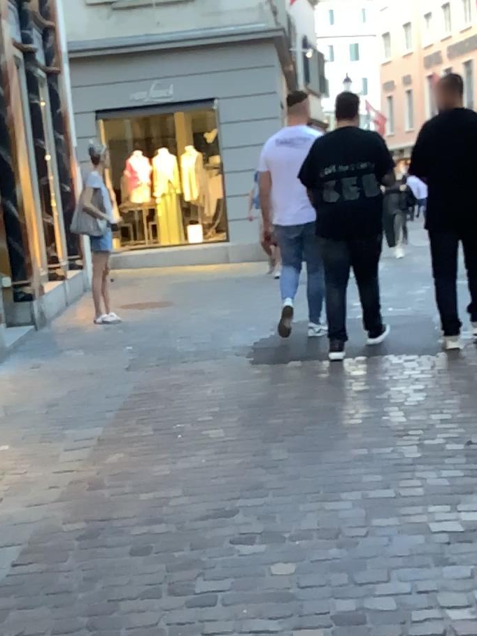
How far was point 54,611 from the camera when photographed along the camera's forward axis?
11.2 ft

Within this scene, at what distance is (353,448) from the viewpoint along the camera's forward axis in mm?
4972

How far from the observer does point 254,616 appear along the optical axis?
3.20m

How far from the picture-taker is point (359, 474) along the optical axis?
457 cm
